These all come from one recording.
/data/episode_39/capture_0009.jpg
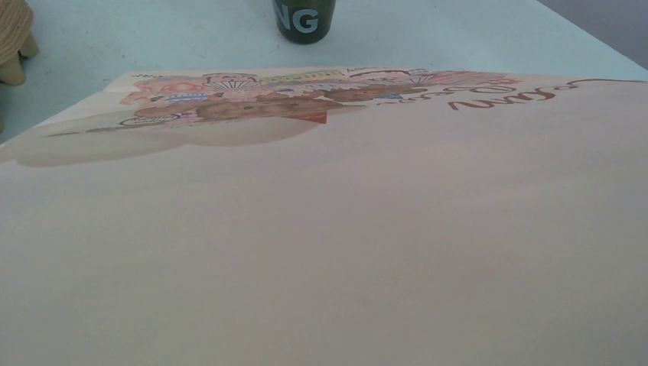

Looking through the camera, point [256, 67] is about 38.2 cm away.
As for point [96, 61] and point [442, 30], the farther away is point [442, 30].
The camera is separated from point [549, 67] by 41.3 cm.
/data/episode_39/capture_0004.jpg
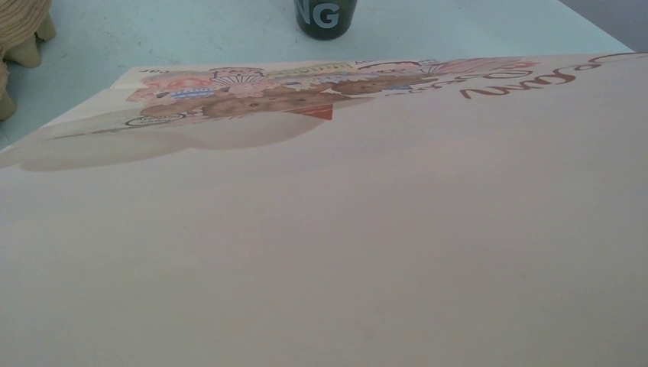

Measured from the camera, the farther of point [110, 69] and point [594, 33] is point [594, 33].
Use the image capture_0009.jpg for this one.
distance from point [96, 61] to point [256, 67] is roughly 18.0 cm
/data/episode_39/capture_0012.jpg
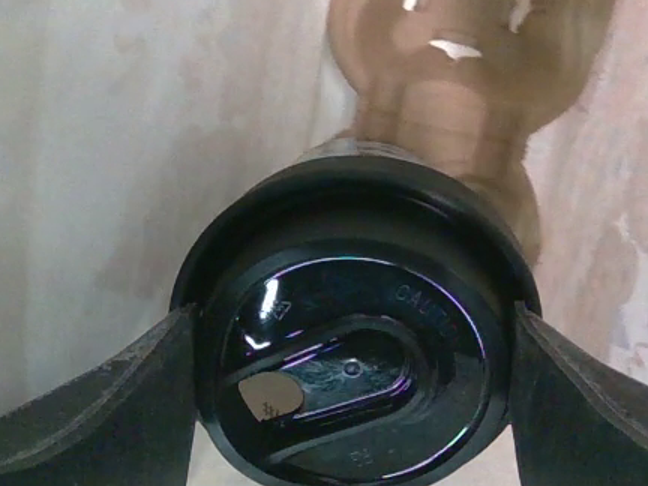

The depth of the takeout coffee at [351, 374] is 14.6 cm.
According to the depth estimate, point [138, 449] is 10.0 cm from the camera.
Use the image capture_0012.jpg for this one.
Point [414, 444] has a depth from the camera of 15.0 cm.
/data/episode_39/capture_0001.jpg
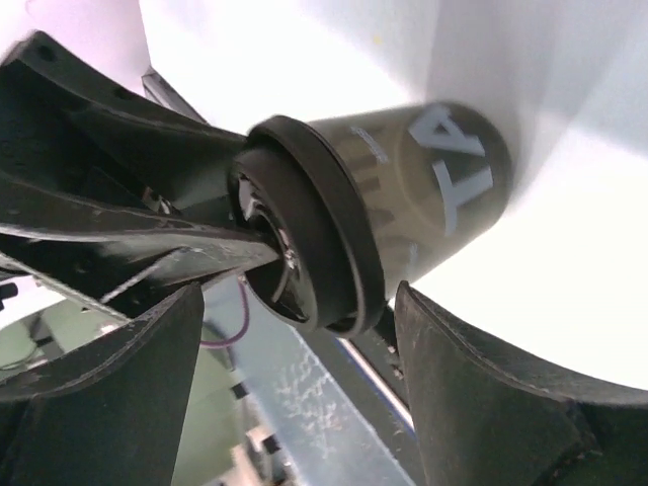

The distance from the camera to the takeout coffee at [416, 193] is 15.5 cm.
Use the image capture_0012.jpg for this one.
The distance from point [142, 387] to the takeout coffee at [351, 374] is 5.6 cm.
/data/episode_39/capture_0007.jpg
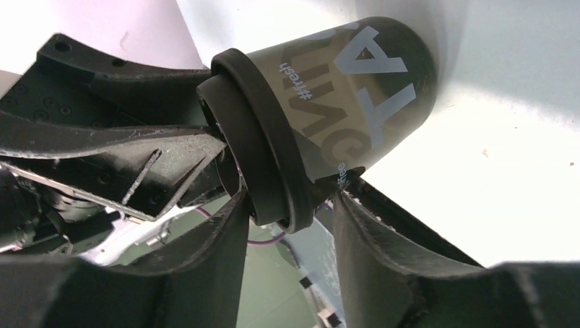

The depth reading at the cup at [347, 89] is 12.5 cm.
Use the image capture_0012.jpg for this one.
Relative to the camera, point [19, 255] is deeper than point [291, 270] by 12.1 cm.
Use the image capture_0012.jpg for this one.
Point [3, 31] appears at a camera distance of 22.5 cm.
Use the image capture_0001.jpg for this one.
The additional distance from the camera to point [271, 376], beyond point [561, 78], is 47.7 cm.
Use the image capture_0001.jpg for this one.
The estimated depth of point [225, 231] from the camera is 16.6 cm.
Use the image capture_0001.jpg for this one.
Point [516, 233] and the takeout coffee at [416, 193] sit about 7.5 cm from each other.
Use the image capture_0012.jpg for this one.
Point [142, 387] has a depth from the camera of 10.2 cm.
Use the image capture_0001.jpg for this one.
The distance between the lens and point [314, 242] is 14.1 cm.
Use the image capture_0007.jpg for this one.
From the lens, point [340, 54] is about 13.1 cm away.
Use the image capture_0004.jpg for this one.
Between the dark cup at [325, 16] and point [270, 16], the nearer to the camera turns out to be the dark cup at [325, 16].
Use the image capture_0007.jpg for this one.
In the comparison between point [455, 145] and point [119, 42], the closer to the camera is point [455, 145].
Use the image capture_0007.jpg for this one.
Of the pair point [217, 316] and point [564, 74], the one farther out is point [564, 74].
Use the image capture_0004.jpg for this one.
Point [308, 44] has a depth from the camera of 38.7 cm.
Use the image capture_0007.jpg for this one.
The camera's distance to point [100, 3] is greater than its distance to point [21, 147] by 41.3 cm.
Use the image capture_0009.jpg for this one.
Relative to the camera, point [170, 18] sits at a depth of 41.3 cm.
